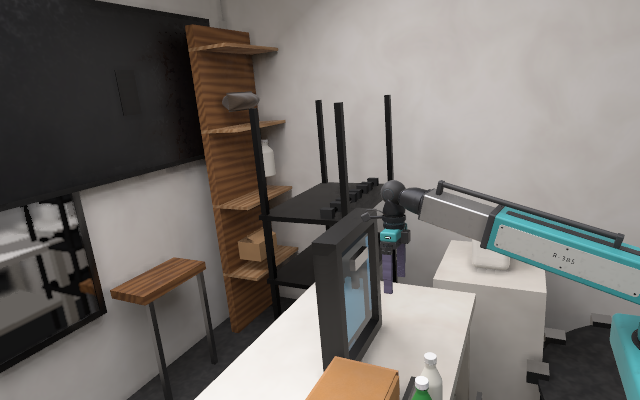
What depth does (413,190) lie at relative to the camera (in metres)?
1.136

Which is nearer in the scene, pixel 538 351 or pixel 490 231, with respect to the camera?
pixel 490 231

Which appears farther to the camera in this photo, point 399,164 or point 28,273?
point 399,164

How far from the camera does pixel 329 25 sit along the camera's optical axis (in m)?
2.702

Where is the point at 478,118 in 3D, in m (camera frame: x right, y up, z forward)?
(0.942, 0.484, 2.456)

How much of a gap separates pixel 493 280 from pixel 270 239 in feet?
3.652

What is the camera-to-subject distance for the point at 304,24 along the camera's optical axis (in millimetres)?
2775

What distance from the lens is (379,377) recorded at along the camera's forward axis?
1167 mm

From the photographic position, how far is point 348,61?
2.710m

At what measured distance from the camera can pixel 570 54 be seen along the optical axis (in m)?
2.177

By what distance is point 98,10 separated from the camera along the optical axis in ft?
6.896

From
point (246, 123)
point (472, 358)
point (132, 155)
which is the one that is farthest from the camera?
point (246, 123)

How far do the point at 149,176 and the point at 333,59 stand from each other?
1.397 meters

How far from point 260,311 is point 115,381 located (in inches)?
45.16

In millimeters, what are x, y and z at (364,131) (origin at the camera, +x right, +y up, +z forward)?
(300, 462, 2789)

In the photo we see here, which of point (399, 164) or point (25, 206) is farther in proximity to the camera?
point (399, 164)

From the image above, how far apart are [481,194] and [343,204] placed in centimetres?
87.1

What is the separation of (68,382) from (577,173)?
9.622ft

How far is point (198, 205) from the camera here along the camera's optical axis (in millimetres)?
2897

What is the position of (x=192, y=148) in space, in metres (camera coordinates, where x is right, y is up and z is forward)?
(-0.843, 0.340, 2.732)

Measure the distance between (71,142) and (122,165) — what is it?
30.1cm

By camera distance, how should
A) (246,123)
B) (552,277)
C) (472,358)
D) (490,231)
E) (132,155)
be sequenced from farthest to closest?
(246,123) → (552,277) → (132,155) → (472,358) → (490,231)

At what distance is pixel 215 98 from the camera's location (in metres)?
2.685
